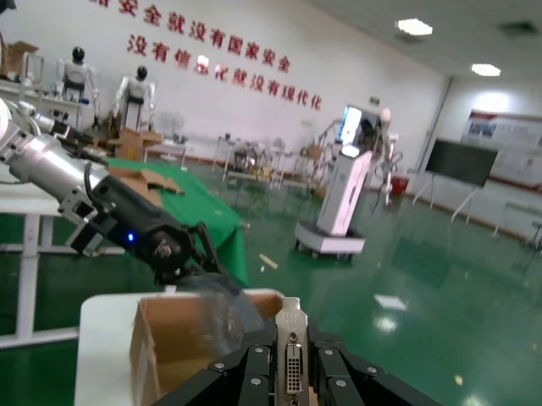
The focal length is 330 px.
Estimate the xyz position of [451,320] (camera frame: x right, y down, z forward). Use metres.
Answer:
(1.597, 1.036, 2.927)

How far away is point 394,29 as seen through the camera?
257.12 inches

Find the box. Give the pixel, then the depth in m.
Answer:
(169,342), 0.702 m

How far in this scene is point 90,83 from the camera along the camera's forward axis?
528.5 centimetres

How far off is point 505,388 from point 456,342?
0.437m

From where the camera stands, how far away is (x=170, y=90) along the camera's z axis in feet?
19.459

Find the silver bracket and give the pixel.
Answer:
[290,355]

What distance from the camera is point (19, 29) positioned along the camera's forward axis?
4899mm

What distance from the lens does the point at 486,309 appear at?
3.387 metres

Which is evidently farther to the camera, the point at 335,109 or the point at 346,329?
the point at 335,109

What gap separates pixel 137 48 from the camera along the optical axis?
5580mm

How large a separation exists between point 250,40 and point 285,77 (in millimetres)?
980

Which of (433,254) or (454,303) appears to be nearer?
(454,303)

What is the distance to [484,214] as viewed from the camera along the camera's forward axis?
24.360ft

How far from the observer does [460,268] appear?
14.895 ft

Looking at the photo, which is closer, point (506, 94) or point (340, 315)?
point (340, 315)

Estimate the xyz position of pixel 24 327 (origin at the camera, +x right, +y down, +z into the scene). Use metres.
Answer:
(-1.138, 0.563, 1.500)

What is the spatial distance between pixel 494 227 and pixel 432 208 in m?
1.524

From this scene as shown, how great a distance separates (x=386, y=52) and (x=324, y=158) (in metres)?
3.087
